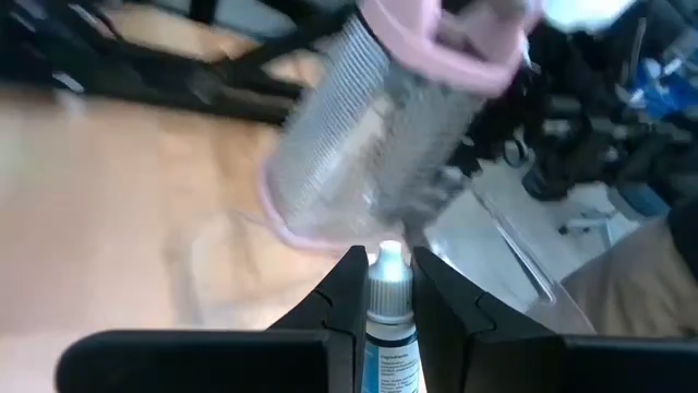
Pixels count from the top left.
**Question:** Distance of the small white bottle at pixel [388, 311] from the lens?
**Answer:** 9.3 cm.

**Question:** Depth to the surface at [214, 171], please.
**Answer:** 32.2 cm.

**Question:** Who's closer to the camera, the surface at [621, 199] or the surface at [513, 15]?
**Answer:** The surface at [513, 15].

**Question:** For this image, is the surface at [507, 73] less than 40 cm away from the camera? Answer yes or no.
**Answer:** Yes.

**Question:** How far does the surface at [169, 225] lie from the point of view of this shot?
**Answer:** 26.8 cm.

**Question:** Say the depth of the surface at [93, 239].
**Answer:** 23.6 cm.

